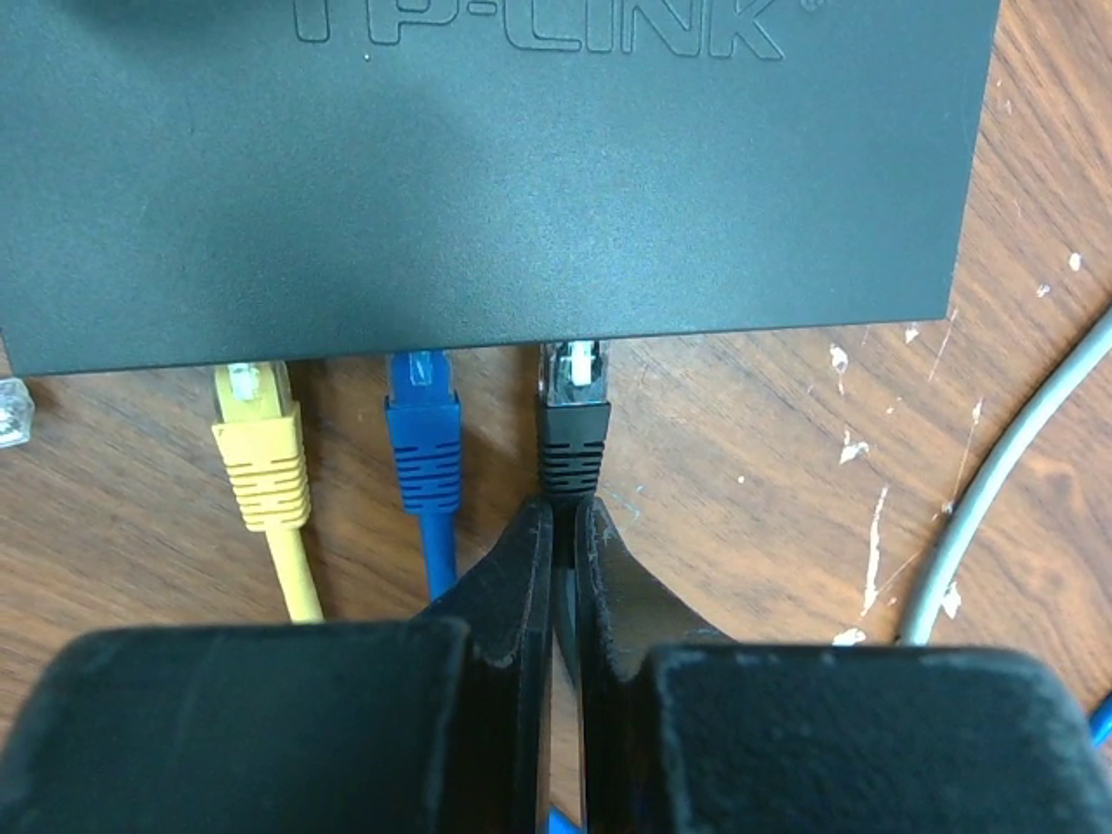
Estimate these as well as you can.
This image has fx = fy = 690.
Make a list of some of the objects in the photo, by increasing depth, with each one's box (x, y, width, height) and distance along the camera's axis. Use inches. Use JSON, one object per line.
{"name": "clear plastic connector", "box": [0, 379, 35, 69], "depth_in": 4.5}
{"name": "clear plastic connector", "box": [215, 361, 79, 61], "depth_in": 4.6}
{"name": "yellow ethernet cable", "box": [212, 363, 111, 259], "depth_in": 4.7}
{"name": "clear plastic connector", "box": [387, 351, 66, 54], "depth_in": 4.8}
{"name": "blue ethernet cable", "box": [386, 351, 76, 248], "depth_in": 4.8}
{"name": "clear plastic connector", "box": [539, 341, 71, 66], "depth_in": 4.9}
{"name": "gray cable", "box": [897, 308, 215, 337], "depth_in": 7.2}

